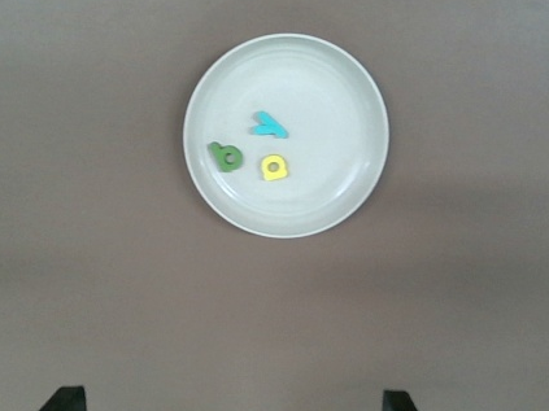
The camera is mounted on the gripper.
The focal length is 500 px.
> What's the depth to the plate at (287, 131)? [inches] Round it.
20 in
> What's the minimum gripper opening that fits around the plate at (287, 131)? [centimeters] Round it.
20 cm
